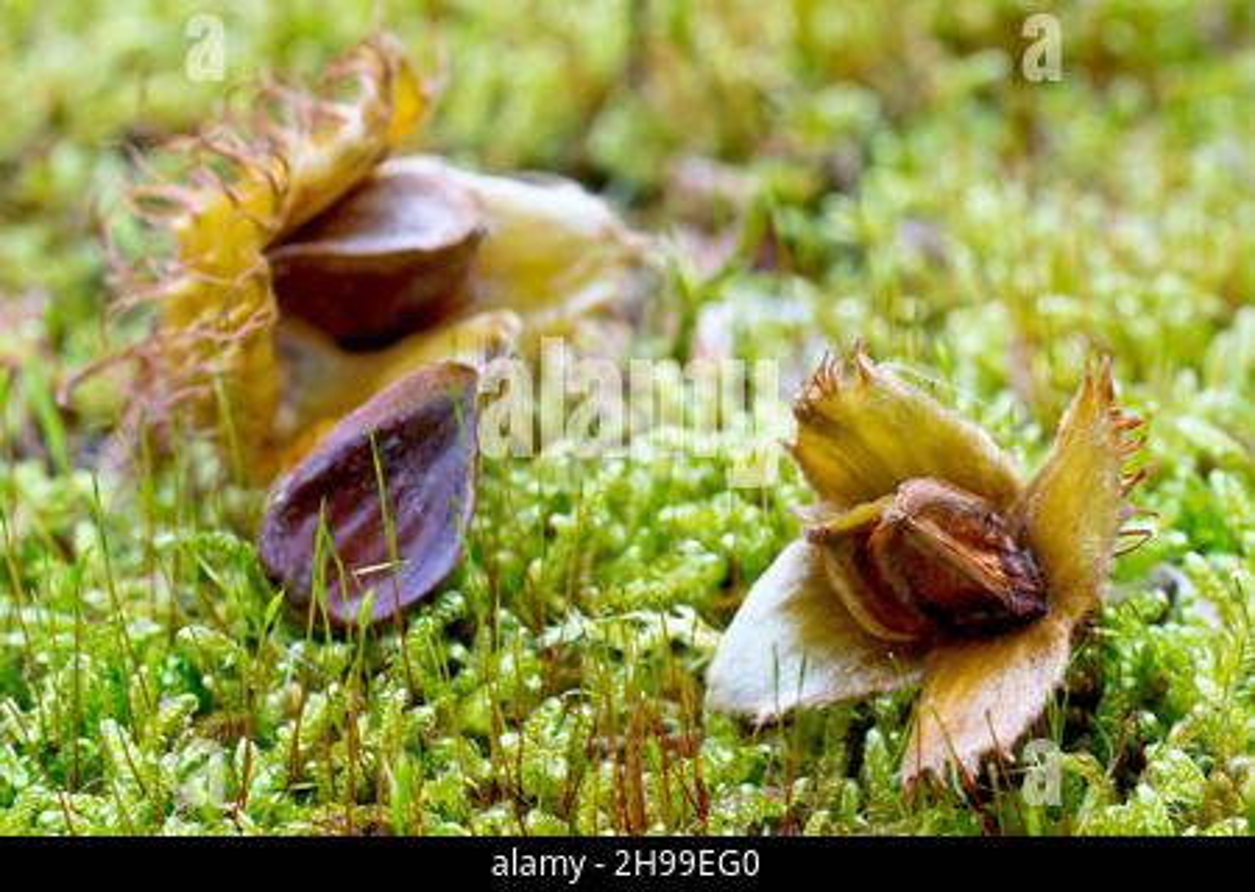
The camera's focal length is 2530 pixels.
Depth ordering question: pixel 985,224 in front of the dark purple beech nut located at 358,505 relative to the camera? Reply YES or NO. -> NO
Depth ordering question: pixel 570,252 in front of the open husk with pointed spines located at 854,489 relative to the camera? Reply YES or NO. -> NO
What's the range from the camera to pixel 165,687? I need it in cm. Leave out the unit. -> 14.8
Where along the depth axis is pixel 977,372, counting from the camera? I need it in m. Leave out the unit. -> 0.180
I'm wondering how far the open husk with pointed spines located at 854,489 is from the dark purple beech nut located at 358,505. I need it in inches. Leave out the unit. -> 1.2
